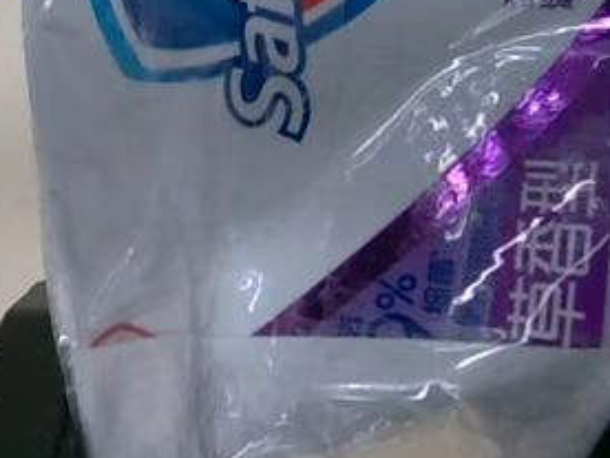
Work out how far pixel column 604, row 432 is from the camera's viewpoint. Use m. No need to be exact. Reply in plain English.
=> The depth of pixel column 604, row 432 is 0.07 metres.
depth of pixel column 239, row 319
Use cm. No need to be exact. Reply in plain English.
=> Pixel column 239, row 319 appears at a camera distance of 7 centimetres.
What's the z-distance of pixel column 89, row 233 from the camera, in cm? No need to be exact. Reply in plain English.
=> The depth of pixel column 89, row 233 is 6 centimetres.
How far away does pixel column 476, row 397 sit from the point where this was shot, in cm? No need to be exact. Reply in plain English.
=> From the viewpoint of this photo, pixel column 476, row 397 is 7 centimetres away.
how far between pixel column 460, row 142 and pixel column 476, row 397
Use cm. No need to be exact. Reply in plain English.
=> Pixel column 460, row 142 and pixel column 476, row 397 are 2 centimetres apart.
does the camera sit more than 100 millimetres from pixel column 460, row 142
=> No
